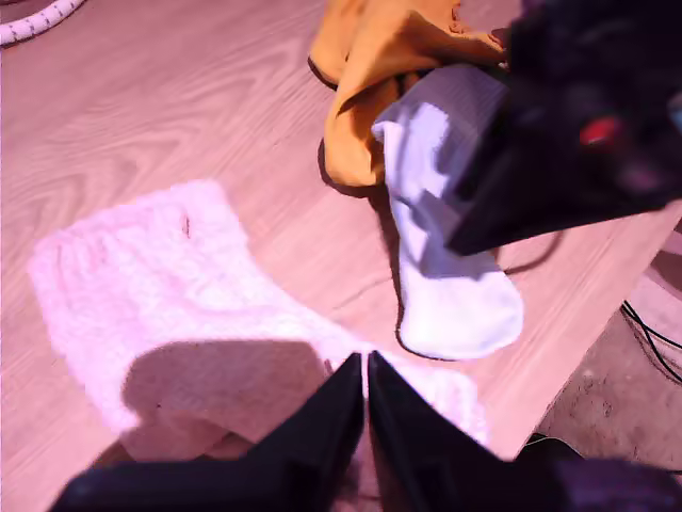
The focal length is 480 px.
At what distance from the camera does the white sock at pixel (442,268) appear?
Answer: It's about 26.0 centimeters away.
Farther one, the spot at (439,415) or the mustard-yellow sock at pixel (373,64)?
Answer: It would be the mustard-yellow sock at pixel (373,64).
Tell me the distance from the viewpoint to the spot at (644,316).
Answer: It's 119.3 centimeters away.
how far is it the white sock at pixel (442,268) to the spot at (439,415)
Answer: About 17.0 centimeters.
